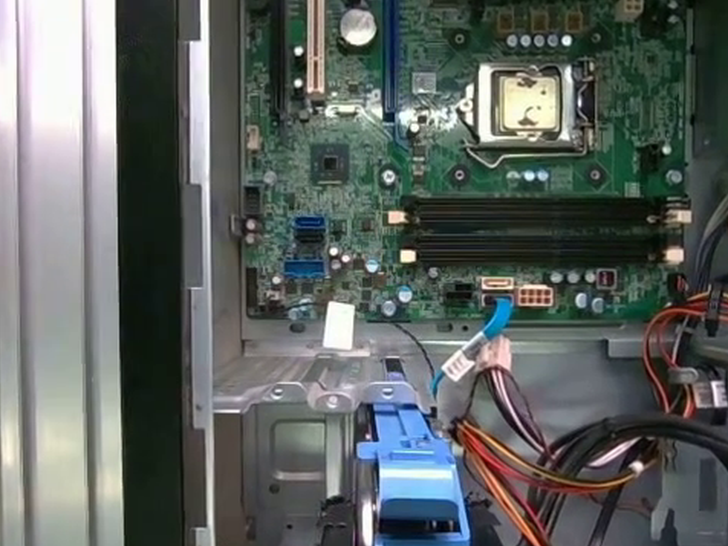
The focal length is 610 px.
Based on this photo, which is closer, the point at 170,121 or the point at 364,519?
the point at 364,519

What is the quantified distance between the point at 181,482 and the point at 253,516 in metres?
0.186

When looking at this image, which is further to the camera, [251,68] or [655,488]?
[251,68]

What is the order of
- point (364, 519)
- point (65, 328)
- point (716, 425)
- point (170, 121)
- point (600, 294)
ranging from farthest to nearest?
point (65, 328), point (600, 294), point (716, 425), point (170, 121), point (364, 519)

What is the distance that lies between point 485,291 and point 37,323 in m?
0.266

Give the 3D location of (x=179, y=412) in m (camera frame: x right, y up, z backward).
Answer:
(-0.056, -0.043, -0.183)

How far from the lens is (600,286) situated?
33.0 centimetres

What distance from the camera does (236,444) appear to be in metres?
0.339

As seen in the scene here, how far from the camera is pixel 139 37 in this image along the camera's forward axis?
0.184m

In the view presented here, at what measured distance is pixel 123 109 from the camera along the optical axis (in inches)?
7.23

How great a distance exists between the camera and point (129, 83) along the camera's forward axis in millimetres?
184

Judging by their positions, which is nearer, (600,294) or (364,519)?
(364,519)

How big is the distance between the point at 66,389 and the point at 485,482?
250 mm

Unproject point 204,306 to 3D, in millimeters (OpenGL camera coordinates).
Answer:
(-50, -11, -189)

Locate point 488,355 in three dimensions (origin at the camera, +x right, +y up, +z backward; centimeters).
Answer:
(6.8, -4.6, -33.1)

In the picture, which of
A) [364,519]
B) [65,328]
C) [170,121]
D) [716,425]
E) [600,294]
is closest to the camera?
[364,519]

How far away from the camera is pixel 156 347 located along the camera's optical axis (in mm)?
183

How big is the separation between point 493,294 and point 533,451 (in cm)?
9.5

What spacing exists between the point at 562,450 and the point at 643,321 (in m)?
0.097

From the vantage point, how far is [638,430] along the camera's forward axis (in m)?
0.286

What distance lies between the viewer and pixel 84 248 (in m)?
0.361

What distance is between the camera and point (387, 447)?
0.516 feet

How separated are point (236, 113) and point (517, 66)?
15.6cm
